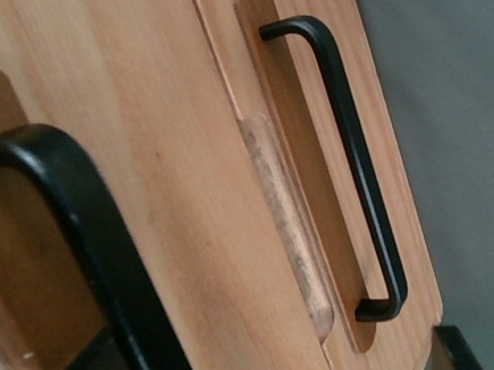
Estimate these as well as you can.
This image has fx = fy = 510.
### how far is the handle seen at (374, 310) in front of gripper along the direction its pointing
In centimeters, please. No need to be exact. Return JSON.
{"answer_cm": 12}

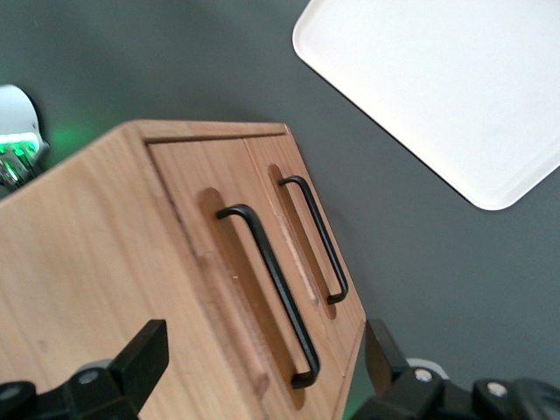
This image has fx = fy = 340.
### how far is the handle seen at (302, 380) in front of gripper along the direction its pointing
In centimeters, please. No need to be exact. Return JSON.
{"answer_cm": 13}

